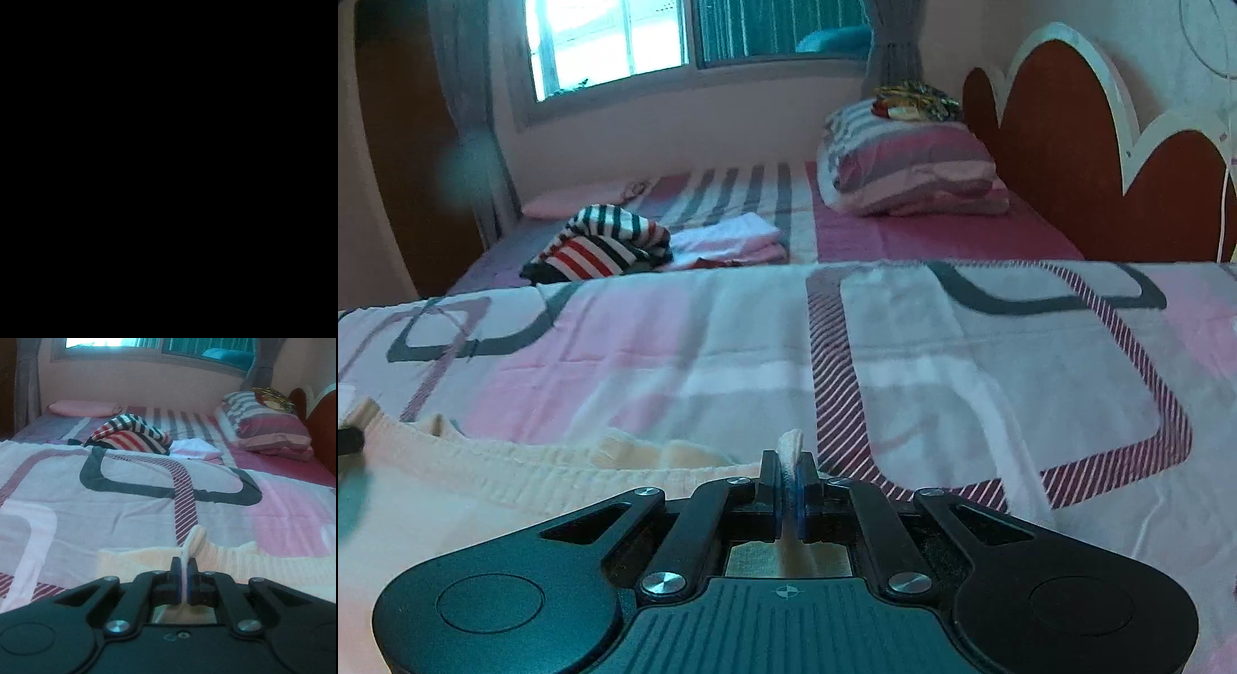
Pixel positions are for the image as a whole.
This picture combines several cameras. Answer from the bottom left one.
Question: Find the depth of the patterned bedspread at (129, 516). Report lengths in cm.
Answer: Approx. 23.4 cm.

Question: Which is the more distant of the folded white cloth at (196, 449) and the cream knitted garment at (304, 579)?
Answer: The folded white cloth.

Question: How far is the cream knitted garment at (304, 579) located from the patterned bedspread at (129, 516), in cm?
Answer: Approx. 19.1 cm.

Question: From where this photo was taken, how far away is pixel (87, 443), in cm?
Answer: Approx. 75.6 cm.

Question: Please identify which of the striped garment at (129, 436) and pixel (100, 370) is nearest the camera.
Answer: The striped garment at (129, 436).

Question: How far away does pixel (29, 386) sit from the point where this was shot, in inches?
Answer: Approx. 53.3 in.

